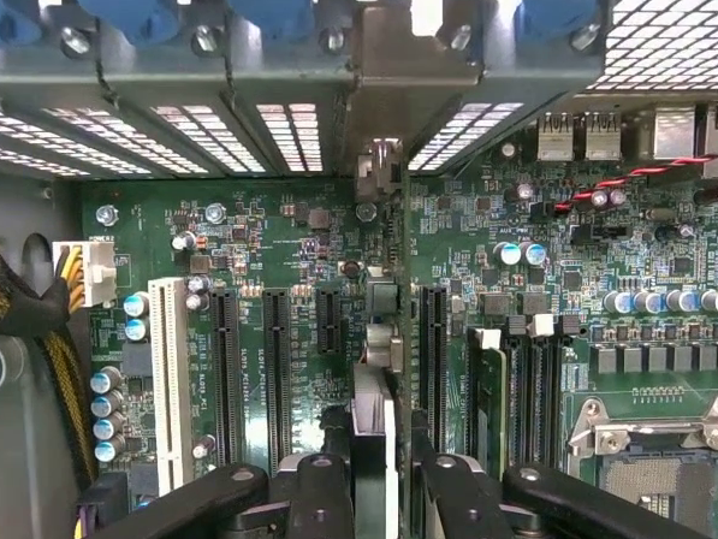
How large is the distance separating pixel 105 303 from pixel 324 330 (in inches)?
3.34

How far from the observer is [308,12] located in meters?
0.070

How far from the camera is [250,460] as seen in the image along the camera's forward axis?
18.7 cm

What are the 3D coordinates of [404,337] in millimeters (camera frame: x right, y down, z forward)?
(12, 19, 129)

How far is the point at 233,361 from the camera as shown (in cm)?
18.5

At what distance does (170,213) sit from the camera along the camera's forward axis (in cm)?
18.2

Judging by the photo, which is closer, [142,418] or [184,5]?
[184,5]

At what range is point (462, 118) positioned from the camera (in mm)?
105

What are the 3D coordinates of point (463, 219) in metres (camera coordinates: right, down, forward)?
(0.041, -0.020, 0.189)

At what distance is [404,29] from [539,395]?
16.0 cm

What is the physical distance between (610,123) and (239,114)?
140mm

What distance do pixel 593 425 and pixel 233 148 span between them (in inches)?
6.86

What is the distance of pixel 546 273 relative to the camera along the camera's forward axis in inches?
7.53

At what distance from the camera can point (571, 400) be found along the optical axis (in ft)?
0.639

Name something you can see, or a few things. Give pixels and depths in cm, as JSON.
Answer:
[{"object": "small capacitors", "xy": [517, 253], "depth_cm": 18.3}, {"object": "gpu", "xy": [375, 457], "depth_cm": 12.1}, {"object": "empty processor socket", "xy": [657, 469], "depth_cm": 19.6}, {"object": "green motherboard", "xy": [290, 264], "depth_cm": 18.6}]

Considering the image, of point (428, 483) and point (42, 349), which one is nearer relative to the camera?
point (428, 483)

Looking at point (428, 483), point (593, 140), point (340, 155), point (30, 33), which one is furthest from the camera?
point (593, 140)

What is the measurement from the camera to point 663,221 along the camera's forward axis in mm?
193
